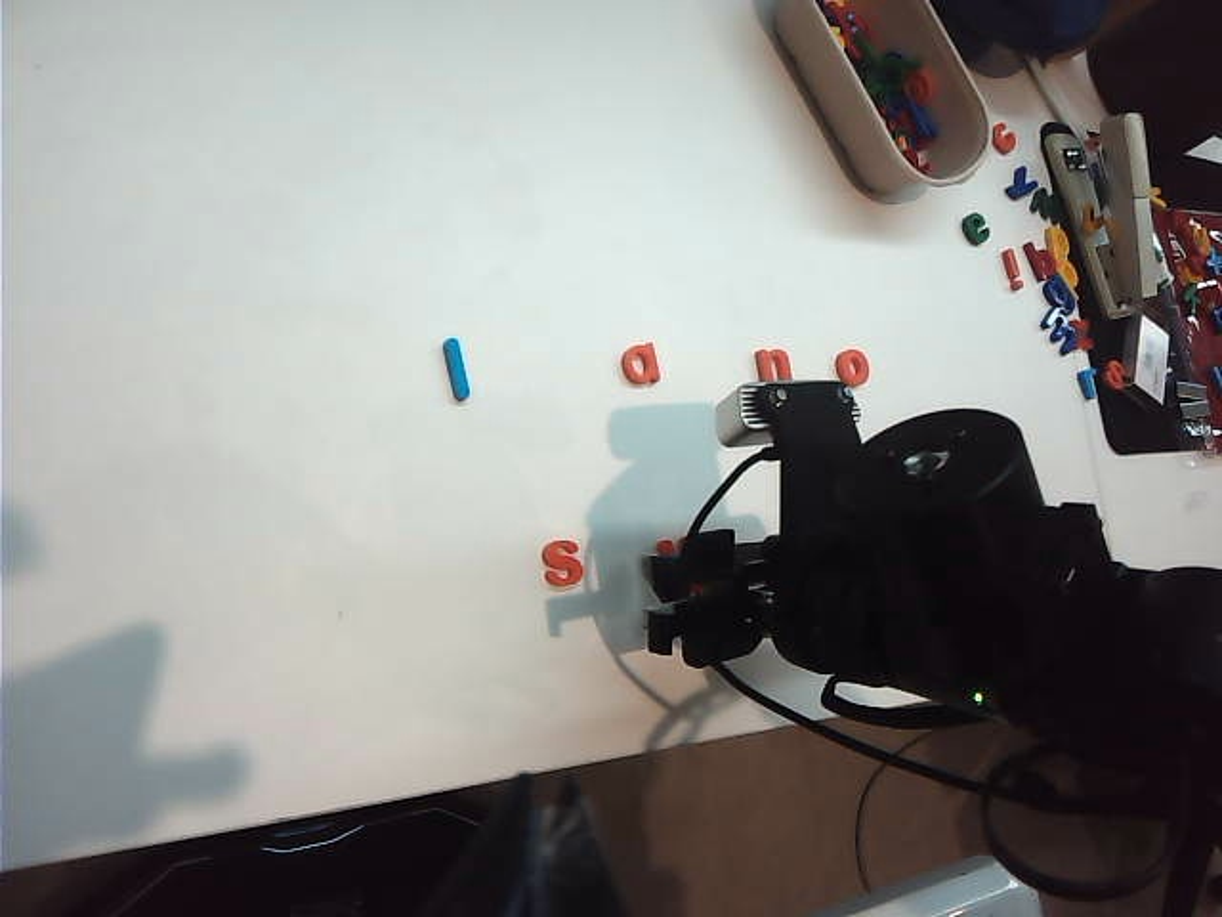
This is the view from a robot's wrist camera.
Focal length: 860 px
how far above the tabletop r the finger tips The tips are 31.9 centimeters up.
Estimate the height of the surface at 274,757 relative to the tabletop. It's 0.0 centimeters up.
